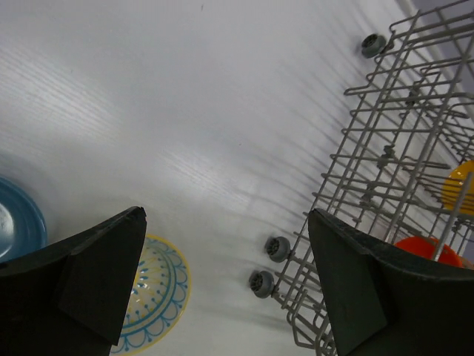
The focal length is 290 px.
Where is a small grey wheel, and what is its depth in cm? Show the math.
Location: (262, 285)
Endpoints: (260, 271), (263, 298)
Apparent span = sqrt((263 - 260)^2 + (298 - 271)^2) = 27 px
Real span: about 3.4 cm
Distance from the camera = focal length * real span / apparent span = 290 * 3.4 / 27 = 36.5 cm
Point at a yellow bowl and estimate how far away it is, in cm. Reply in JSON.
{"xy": [453, 183], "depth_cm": 54.3}
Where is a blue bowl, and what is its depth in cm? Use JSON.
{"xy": [24, 235], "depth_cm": 25.9}
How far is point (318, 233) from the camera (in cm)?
13.3
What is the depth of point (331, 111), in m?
0.43
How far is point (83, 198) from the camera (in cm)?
28.6
